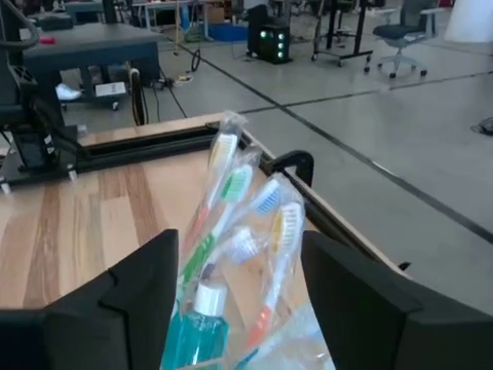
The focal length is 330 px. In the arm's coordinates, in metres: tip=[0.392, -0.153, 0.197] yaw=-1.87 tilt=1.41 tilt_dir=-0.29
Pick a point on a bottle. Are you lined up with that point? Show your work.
Bottle: at (204, 327)
Where the gripper would land if lowered straight down: below the image
Offset right in the image ≈ -0.020 m
Offset up in the image ≈ 0.074 m
Image right, in the arm's axes = (cos(yaw), sin(yaw)) = (cos(-1.87), sin(-1.87)) = (-0.295, -0.956)
Image up, in the arm's axes = (-sin(yaw), cos(yaw)) = (0.956, -0.295)
Move = offset right × image right + offset up × image up = -0.020 × (-0.295, -0.956) + 0.074 × (0.956, -0.295) = (0.077, -0.003) m
Target = tip + move = (0.392, -0.153) + (0.077, -0.003) = (0.469, -0.156) m
Distance to move = √(0.077² + (-0.003)²) = 0.077 m
Lined up (within 0.02 m)? 0.077 ≥ 0.02, so no
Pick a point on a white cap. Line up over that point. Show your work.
White cap: at (212, 292)
Where the gripper would land if lowered straight down: below the image
Offset right in the image ≈ -0.014 m
Offset up in the image ≈ 0.092 m
Image right, in the arm's axes = (cos(yaw), sin(yaw)) = (cos(-1.87), sin(-1.87)) = (-0.295, -0.956)
Image up, in the arm's axes = (-sin(yaw), cos(yaw)) = (0.956, -0.295)
Move = offset right × image right + offset up × image up = -0.014 × (-0.295, -0.956) + 0.092 × (0.956, -0.295) = (0.092, -0.014) m
Target = tip + move = (0.392, -0.153) + (0.092, -0.014) = (0.484, -0.167) m
Distance to move = √(0.092² + (-0.014)²) = 0.093 m
Lined up already (within 0.02 m)? 0.093 ≥ 0.02, so no
